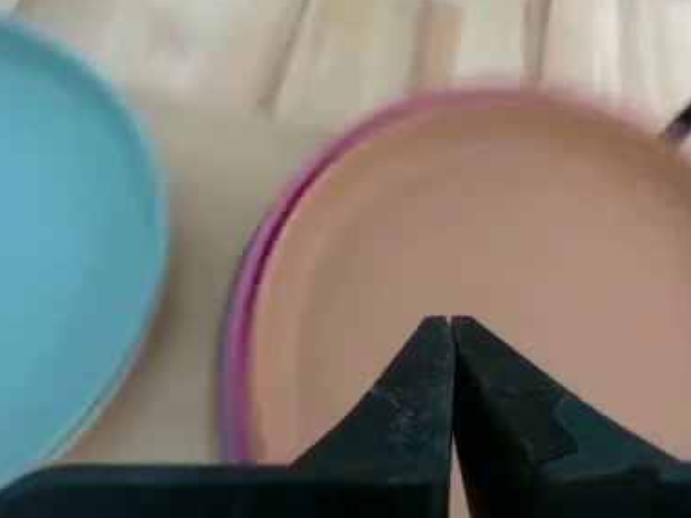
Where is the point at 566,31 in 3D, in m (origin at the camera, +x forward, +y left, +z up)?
(0.374, -0.147, 0.151)

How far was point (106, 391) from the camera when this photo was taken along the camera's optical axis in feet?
0.66

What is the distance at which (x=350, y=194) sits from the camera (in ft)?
0.65

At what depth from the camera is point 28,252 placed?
215mm

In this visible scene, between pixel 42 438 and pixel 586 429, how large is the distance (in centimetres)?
17.6

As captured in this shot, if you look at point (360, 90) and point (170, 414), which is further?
point (360, 90)

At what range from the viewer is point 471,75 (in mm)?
340

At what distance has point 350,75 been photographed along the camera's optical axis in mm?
323

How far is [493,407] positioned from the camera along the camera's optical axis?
0.07m

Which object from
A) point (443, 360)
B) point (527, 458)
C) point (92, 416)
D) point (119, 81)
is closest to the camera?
point (527, 458)

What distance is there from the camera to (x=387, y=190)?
0.20m

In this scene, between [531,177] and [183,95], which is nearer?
[531,177]

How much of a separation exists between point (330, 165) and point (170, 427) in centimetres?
10.5

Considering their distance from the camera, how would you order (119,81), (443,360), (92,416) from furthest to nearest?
(119,81)
(92,416)
(443,360)

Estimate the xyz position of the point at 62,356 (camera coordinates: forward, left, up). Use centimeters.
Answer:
(20.1, 9.1, -3.1)

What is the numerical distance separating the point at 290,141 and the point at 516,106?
0.344 feet

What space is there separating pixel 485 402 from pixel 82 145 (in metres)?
0.20

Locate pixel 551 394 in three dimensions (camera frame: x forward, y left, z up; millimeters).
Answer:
(72, -26, -17)

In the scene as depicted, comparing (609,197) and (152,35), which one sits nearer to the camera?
(609,197)

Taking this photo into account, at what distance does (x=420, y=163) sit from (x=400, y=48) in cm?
15.5

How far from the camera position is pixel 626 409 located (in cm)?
18.9

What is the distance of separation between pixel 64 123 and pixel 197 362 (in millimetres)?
102

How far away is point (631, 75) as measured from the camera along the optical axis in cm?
36.9
